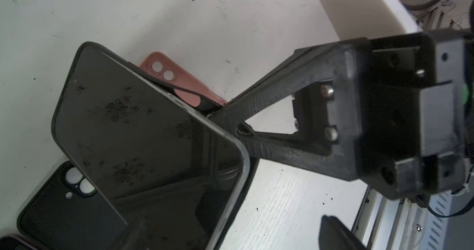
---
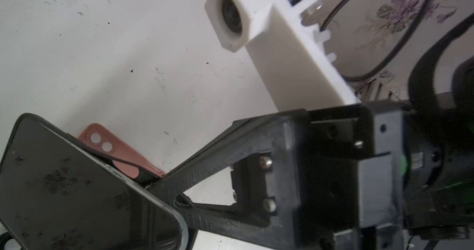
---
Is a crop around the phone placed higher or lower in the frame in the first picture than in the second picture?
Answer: higher
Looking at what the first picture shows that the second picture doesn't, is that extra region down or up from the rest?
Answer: down
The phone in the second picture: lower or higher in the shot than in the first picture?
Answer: lower
